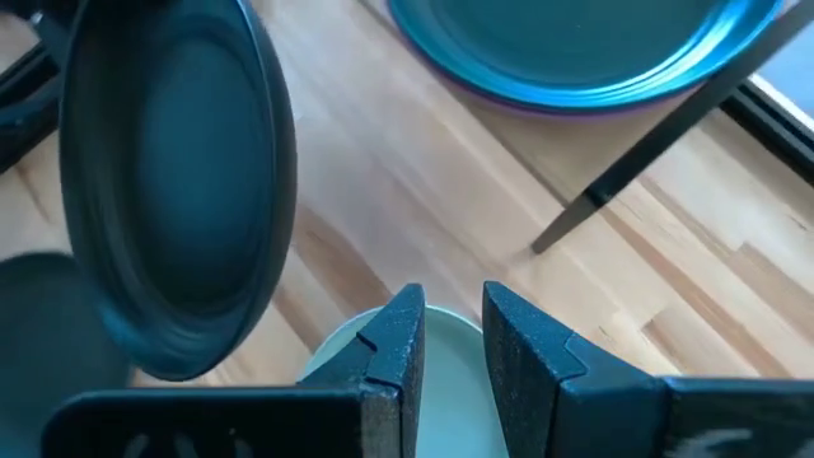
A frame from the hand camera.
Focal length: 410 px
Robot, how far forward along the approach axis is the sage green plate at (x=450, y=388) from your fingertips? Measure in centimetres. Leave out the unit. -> 17.6
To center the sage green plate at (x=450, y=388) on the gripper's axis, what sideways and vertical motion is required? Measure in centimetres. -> 1.9 to the right / 18.6 down
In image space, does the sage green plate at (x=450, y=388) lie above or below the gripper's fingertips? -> below
